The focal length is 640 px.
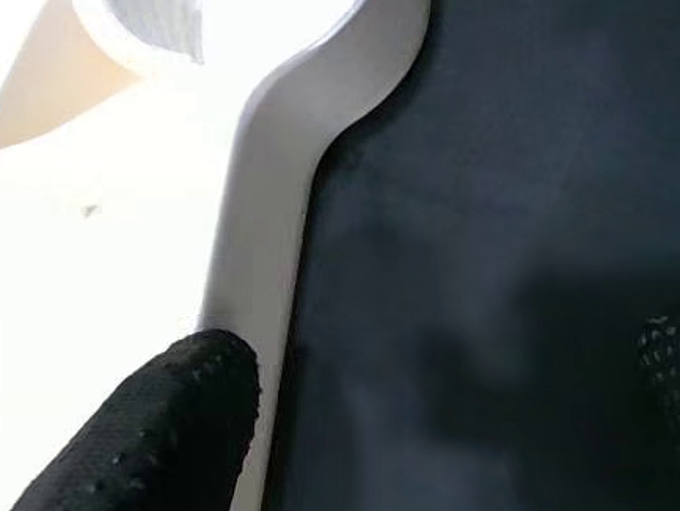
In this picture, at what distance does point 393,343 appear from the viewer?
0.144 m

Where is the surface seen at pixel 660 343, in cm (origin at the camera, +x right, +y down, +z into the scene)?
(4.7, 1.3, 8.9)

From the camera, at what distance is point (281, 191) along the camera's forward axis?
129mm

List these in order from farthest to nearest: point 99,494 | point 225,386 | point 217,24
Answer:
1. point 217,24
2. point 225,386
3. point 99,494

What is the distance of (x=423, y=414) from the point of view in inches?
5.46

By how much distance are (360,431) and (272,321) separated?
0.126ft

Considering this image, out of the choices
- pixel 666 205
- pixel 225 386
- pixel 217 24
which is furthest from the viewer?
pixel 217 24

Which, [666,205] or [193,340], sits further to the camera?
[666,205]

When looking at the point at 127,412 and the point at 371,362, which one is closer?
the point at 127,412

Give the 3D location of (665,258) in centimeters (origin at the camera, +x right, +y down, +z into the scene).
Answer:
(6.3, 0.1, 11.7)

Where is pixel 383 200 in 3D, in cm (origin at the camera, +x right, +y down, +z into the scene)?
(1.0, -1.3, 14.9)

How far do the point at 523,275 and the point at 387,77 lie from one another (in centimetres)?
5.2

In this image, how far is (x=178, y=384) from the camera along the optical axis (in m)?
0.078

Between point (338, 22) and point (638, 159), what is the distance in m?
0.064

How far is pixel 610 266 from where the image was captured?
0.122 metres

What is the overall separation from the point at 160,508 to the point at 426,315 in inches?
3.35

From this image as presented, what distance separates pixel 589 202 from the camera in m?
0.127

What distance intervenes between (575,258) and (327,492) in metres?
0.079

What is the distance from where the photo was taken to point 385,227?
0.148 m

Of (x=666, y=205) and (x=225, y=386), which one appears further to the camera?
(x=666, y=205)

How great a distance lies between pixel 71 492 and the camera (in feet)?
0.204

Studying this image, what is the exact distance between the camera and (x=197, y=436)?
7.5cm

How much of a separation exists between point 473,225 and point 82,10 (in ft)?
0.296
